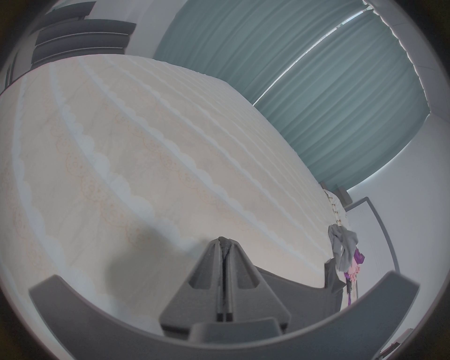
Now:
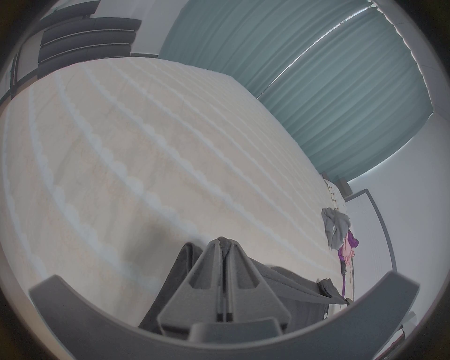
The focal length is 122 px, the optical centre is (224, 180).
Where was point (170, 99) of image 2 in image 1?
[138, 97]
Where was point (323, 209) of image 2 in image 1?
[329, 227]
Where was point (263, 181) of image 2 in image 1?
[269, 213]
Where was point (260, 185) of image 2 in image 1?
[265, 220]
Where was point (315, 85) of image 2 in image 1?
[314, 91]
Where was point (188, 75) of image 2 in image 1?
[175, 73]
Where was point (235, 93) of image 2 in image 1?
[231, 97]
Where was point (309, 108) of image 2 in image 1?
[307, 115]
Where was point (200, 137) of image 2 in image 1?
[173, 152]
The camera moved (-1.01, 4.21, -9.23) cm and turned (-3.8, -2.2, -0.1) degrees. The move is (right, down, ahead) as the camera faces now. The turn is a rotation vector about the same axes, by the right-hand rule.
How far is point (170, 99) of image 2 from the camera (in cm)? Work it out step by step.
Match in image 1: (138, 97)
Lens distortion: too large to triangulate
Depth by eye ≈ 24.1 cm
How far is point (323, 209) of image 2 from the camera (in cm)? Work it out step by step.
Match in image 1: (329, 227)
Lens distortion: too large to triangulate
Depth by eye ≈ 53.9 cm
